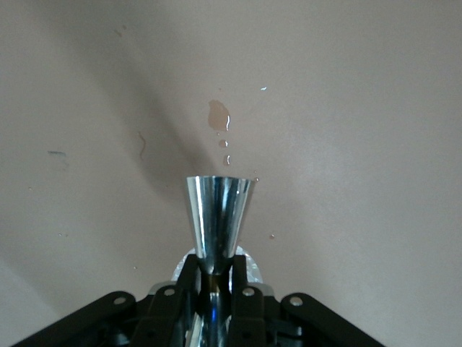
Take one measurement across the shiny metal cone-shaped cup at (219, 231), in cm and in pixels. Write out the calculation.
True size ≈ 4.7 cm
Endpoints: (219, 176), (219, 274)
Size in the image = 274 − 176 = 98 px
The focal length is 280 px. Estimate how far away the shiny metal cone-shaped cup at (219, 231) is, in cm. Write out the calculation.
Distance from the camera = focal length × true size ÷ size in the image = 280 × 4.7 ÷ 98 = 13.4 cm
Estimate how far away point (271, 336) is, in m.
0.107
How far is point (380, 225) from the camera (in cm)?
37.1
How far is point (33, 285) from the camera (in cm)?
41.3
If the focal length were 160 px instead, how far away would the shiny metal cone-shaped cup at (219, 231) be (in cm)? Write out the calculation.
Distance from the camera = focal length × true size ÷ size in the image = 160 × 4.7 ÷ 98 = 7.7 cm
